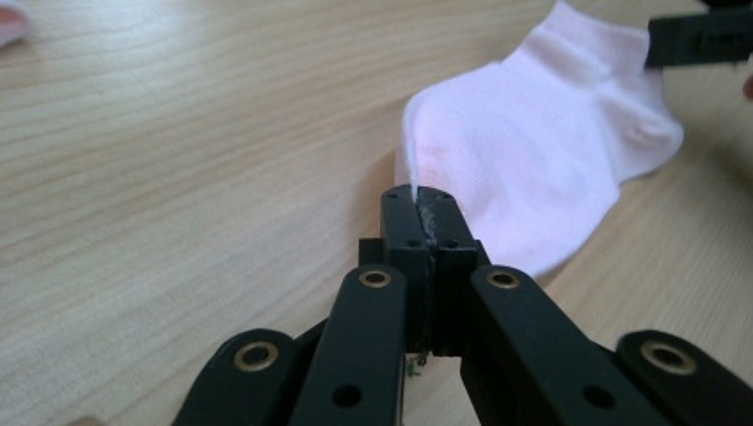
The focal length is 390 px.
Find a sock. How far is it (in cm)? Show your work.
Location: (531, 132)
Edges: (483, 68), (614, 201)
Apparent size = √((614 - 483)² + (201 - 68)²) = 187 px
Physical size ≈ 8.3 cm
Depth = focal length × physical size / apparent size = 390 × 8.3 / 187 = 17.3 cm
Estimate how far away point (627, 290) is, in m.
0.157
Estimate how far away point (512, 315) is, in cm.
6.2
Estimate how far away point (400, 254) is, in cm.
7.9
